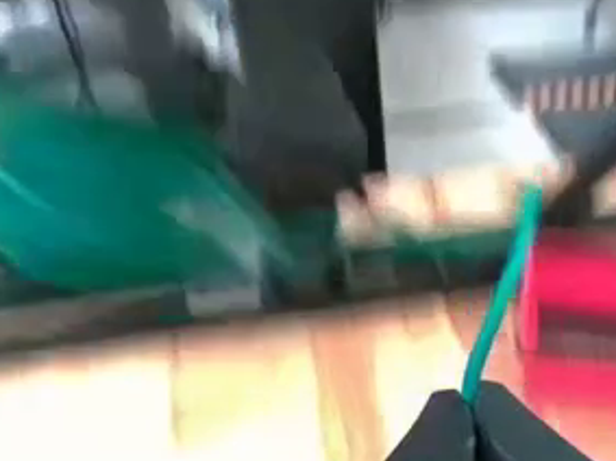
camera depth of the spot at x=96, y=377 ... 48.4cm
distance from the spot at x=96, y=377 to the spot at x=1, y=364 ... 7.3cm
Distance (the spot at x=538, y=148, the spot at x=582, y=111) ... 31.6cm
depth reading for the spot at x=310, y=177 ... 44.6cm
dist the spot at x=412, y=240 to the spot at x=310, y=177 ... 12.6cm
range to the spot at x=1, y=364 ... 50.8cm
